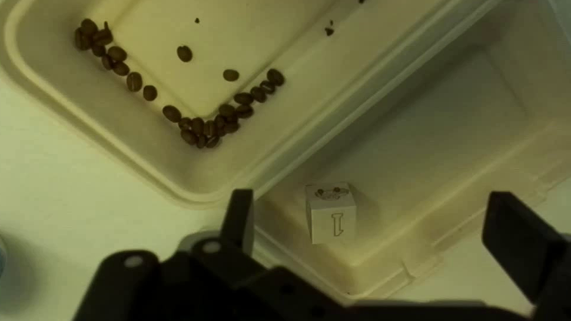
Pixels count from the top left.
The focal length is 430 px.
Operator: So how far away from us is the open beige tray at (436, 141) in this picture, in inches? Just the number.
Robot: 11.8
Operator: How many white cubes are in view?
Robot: Just one
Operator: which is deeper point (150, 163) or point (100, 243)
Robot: point (100, 243)
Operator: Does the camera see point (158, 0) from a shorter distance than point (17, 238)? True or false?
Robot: true
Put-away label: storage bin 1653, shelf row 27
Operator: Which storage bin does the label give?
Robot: Bin 1653
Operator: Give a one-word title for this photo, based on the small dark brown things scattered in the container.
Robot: Beans
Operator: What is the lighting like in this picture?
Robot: It is fairly dim, with a yellowish-green tint.
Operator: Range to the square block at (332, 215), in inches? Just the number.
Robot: 11.1
